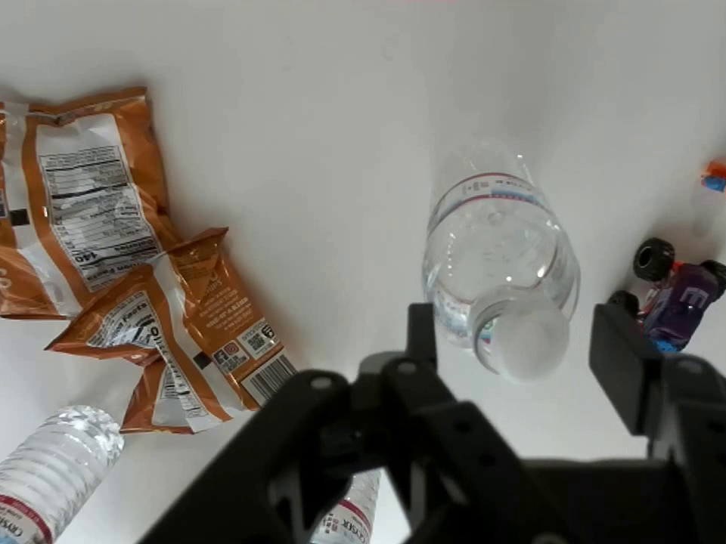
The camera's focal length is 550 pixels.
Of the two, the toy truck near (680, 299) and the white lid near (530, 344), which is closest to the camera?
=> the white lid
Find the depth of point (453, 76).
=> 32.1 centimeters
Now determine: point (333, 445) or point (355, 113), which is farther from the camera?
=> point (355, 113)
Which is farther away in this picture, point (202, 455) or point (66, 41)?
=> point (202, 455)
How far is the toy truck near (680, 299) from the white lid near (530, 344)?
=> 20.5 centimeters
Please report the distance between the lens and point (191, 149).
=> 36.3 centimeters
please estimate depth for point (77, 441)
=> 43.3 centimeters
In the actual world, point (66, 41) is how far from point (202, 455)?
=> 32.2 centimeters
